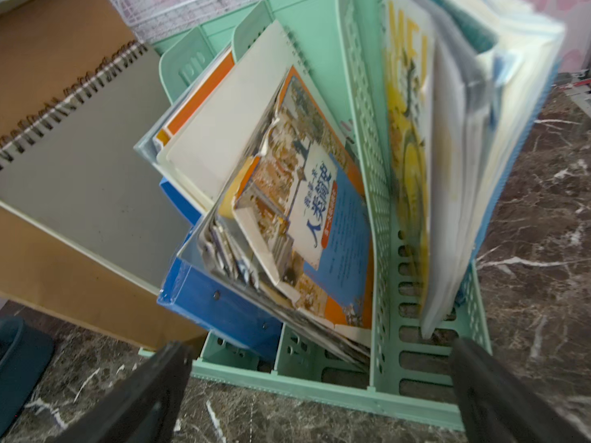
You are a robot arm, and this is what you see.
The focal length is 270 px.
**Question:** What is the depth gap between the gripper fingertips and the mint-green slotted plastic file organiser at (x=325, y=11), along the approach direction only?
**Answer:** roughly 23.7 cm

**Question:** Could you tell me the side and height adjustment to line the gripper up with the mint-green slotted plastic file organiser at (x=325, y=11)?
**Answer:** 0.6 cm right / 12.3 cm up

